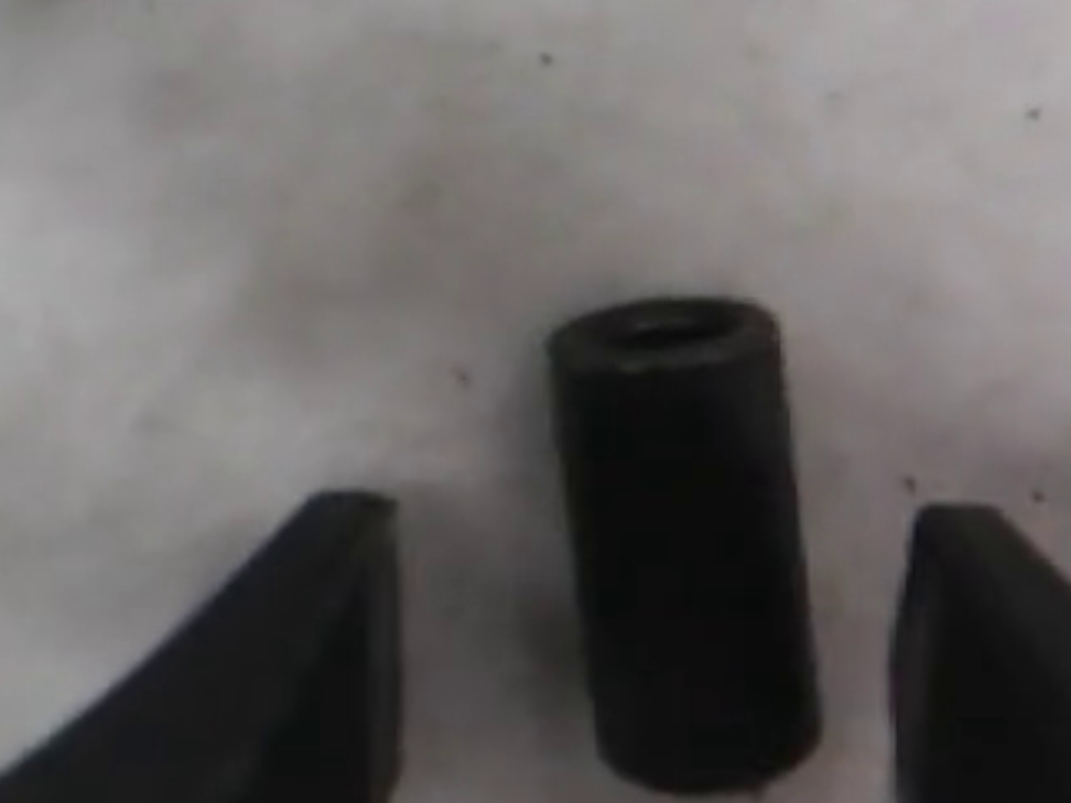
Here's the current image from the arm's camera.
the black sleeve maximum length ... 35 mm.
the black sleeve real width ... 16 mm.
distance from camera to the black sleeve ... 113 mm.
